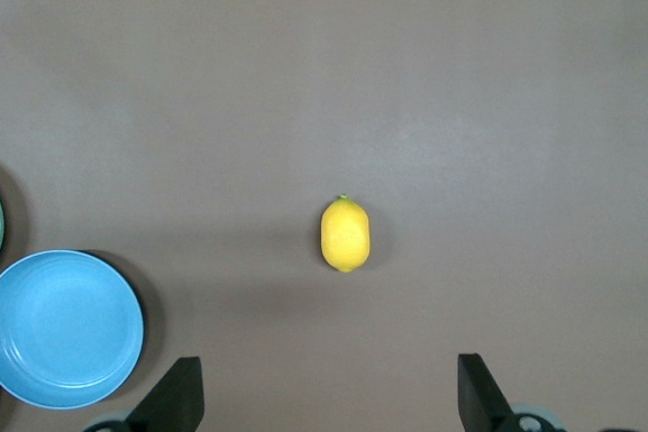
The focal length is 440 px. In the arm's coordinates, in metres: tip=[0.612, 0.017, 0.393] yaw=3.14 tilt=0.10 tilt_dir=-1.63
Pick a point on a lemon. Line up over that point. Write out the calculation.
Lemon: pixel (345, 233)
Spot straight below the gripper: (346, 249)
Gap right in the image ≈ -0.001 m
Gap up in the image ≈ 0.018 m
Image right, in the arm's axes = (cos(yaw), sin(yaw)) = (cos(3.14), sin(3.14)) = (-1.000, 0.002)
Image up, in the arm's axes = (-sin(yaw), cos(yaw)) = (-0.002, -1.000)
Move = gap right × image right + gap up × image up = -0.001 × (-1.000, 0.002) + 0.018 × (-0.002, -1.000) = (0.001, -0.018) m
Target = tip + move = (0.612, 0.017) + (0.001, -0.018) = (0.613, -0.001) m
Distance to move = √(0.001² + (-0.018)²) = 0.018 m
Lined up to begin with (within 0.02 m)? 0.018 < 0.02, so yes
